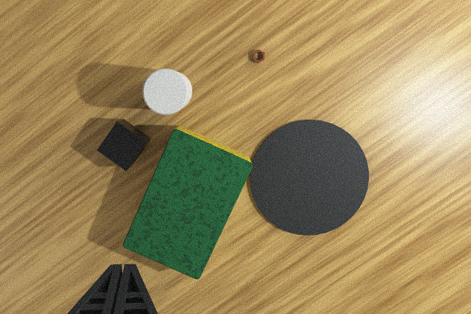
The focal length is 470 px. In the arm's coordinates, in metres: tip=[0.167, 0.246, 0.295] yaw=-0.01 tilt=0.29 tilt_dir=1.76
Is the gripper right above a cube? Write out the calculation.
Cube: pixel (123, 144)
Going straight down, the gripper lands at: (188, 148)
Gap right in the image: about -0.053 m
Gap up in the image: about 0.002 m
Image right, in the arm's axes = (cos(yaw), sin(yaw)) = (cos(-0.01), sin(-0.01)) = (1.000, -0.010)
Image up, in the arm's axes = (-sin(yaw), cos(yaw)) = (0.010, 1.000)
Move = gap right * image right + gap up * image up = -0.053 * (1.000, -0.010) + 0.002 * (0.010, 1.000) = (-0.053, 0.003) m
New position = tip + move = (0.167, 0.246) + (-0.053, 0.003) = (0.114, 0.249) m
Length of the move = sqrt((-0.053)^2 + 0.003^2) = 0.053 m
Lined up (within 0.02 m)? 0.053 >= 0.02, so no
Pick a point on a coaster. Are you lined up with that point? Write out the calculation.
Coaster: pixel (309, 177)
Going straight down, the gripper lands at: (188, 148)
Gap right in the image: about 0.102 m
Gap up in the image: about -0.031 m
Image right, in the arm's axes = (cos(yaw), sin(yaw)) = (cos(-0.01), sin(-0.01)) = (1.000, -0.010)
Image up, in the arm's axes = (-sin(yaw), cos(yaw)) = (0.010, 1.000)
Move = gap right * image right + gap up * image up = 0.102 * (1.000, -0.010) + (-0.031) * (0.010, 1.000) = (0.102, -0.032) m
New position = tip + move = (0.167, 0.246) + (0.102, -0.032) = (0.269, 0.214) m
Length of the move = sqrt(0.102^2 + (-0.032)^2) = 0.107 m
Lined up (within 0.02 m)? 0.107 >= 0.02, so no
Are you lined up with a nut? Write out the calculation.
Nut: pixel (262, 53)
Going straight down, the gripper lands at: (188, 148)
Gap right in the image: about 0.062 m
Gap up in the image: about 0.075 m
Image right, in the arm's axes = (cos(yaw), sin(yaw)) = (cos(-0.01), sin(-0.01)) = (1.000, -0.010)
Image up, in the arm's axes = (-sin(yaw), cos(yaw)) = (0.010, 1.000)
Move = gap right * image right + gap up * image up = 0.062 * (1.000, -0.010) + 0.075 * (0.010, 1.000) = (0.063, 0.074) m
New position = tip + move = (0.167, 0.246) + (0.063, 0.074) = (0.230, 0.320) m
Length of the move = sqrt(0.063^2 + 0.074^2) = 0.097 m
Lined up (within 0.02 m)? 0.097 >= 0.02, so no
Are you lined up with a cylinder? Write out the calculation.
Cylinder: pixel (167, 91)
Going straight down, the gripper lands at: (188, 148)
Gap right in the image: about -0.012 m
Gap up in the image: about 0.046 m
Image right, in the arm's axes = (cos(yaw), sin(yaw)) = (cos(-0.01), sin(-0.01)) = (1.000, -0.010)
Image up, in the arm's axes = (-sin(yaw), cos(yaw)) = (0.010, 1.000)
Move = gap right * image right + gap up * image up = -0.012 * (1.000, -0.010) + 0.046 * (0.010, 1.000) = (-0.012, 0.046) m
New position = tip + move = (0.167, 0.246) + (-0.012, 0.046) = (0.155, 0.292) m
Length of the move = sqrt((-0.012)^2 + 0.046^2) = 0.048 m
Lined up (within 0.02 m)? 0.048 >= 0.02, so no
